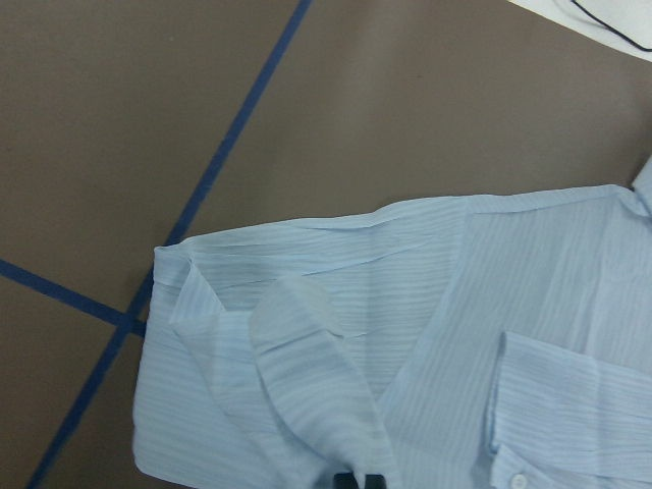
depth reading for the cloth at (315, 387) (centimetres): 25
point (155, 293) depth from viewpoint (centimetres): 33
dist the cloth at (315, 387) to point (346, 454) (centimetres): 4
